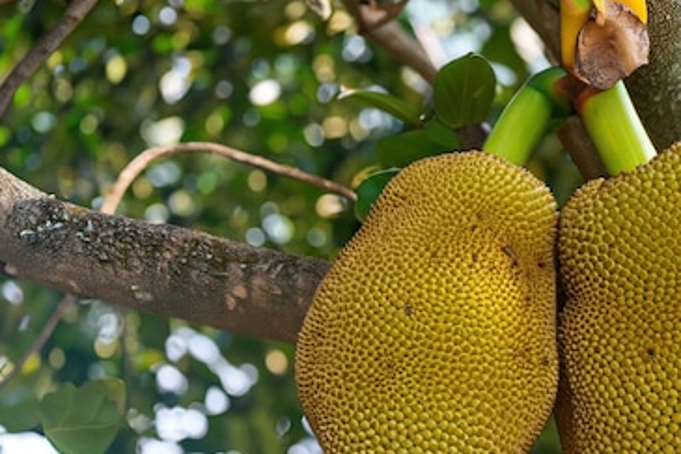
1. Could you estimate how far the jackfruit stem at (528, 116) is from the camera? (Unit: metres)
It's roughly 1.591 metres from the lens.
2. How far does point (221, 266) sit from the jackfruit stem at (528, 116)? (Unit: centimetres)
Roughly 32.0 centimetres in a straight line.
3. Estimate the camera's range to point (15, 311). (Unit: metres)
Roughly 2.374 metres.
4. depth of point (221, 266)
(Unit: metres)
Close to 1.669 metres.
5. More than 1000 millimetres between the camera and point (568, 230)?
yes
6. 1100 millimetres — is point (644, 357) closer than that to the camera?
no
